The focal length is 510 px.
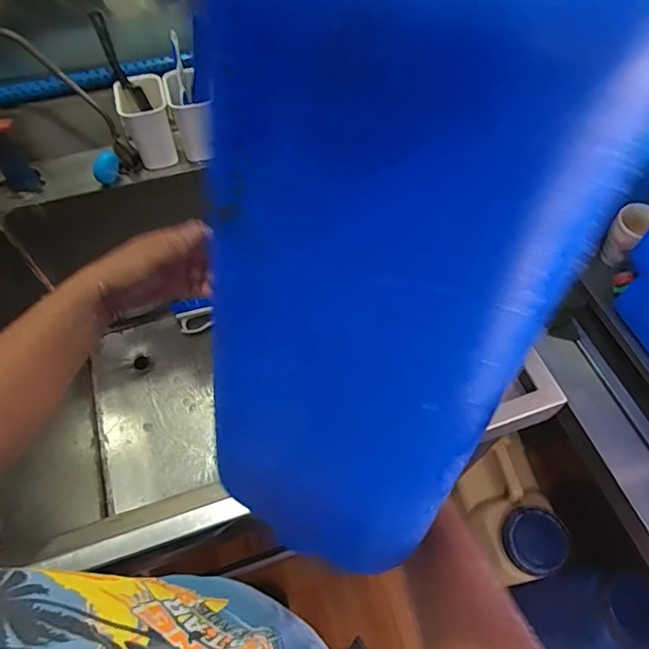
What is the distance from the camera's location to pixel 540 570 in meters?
0.944

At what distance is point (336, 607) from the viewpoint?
3.896 feet

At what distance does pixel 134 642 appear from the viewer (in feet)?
1.011

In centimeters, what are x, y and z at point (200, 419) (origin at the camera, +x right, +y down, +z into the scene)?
(-25.3, 19.2, 103.0)

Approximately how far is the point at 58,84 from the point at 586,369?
3.348 feet

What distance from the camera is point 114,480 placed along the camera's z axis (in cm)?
99.2

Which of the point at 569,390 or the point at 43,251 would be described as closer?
the point at 43,251

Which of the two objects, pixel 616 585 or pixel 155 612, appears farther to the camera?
pixel 616 585

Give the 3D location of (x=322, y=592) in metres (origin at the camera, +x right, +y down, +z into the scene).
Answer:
(-0.006, 0.623, 1.177)

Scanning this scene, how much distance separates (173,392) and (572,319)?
2.623ft

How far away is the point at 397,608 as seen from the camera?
47.71 inches

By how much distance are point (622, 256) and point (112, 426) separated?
1.096m

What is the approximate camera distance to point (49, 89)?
789mm

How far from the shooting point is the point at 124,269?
0.477 m

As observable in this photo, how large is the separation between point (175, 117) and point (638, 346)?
87.6 centimetres

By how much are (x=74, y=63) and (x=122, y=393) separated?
2.053 ft

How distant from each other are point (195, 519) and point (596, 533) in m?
1.390

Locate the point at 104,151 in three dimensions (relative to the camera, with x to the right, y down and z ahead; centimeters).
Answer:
(-35.6, -27.9, 82.0)

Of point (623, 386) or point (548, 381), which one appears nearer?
point (548, 381)

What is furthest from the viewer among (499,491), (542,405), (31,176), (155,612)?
(499,491)

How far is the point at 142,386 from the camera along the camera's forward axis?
1.073m

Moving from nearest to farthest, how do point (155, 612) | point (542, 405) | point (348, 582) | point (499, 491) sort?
point (155, 612) < point (542, 405) < point (499, 491) < point (348, 582)

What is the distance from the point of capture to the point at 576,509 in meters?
1.547
